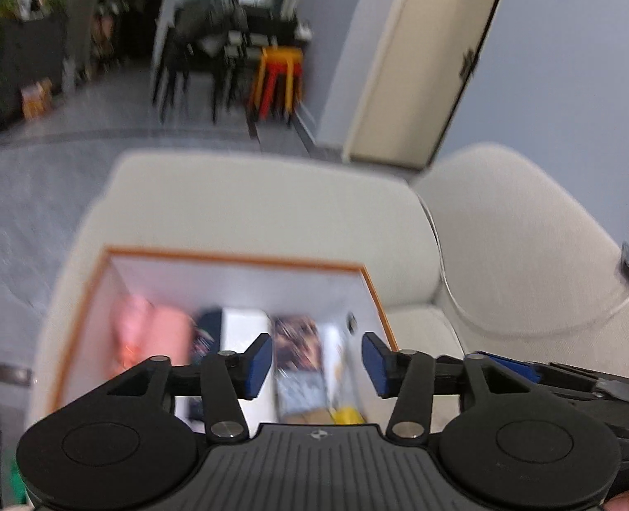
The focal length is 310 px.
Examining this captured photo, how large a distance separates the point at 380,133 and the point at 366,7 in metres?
0.867

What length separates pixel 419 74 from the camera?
5.451ft

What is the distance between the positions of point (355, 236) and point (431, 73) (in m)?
1.809

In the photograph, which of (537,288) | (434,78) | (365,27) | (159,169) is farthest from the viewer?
(434,78)

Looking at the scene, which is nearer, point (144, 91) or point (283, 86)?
point (283, 86)

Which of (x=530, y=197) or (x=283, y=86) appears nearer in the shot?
(x=530, y=197)

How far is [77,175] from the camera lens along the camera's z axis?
116.1 cm

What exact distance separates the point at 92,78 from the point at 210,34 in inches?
103.17

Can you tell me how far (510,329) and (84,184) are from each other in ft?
5.364

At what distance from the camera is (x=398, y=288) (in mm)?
509

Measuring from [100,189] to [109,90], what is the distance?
2.173 m

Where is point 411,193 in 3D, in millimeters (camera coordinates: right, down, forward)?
(207, -134, 628)

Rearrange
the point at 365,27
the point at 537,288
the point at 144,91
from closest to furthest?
the point at 537,288 < the point at 365,27 < the point at 144,91

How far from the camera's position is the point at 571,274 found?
334 millimetres

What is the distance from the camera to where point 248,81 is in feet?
7.896

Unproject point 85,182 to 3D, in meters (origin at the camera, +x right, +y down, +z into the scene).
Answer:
(-1.096, -0.363, 1.138)

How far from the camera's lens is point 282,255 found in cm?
44.3

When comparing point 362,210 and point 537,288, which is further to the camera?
point 362,210

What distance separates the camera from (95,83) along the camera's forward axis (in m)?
2.506

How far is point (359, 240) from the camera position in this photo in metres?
0.506

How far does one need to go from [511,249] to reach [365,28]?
1.594m

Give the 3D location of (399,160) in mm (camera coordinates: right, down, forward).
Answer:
(615, -697, 2106)

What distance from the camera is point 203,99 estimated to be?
234.6cm
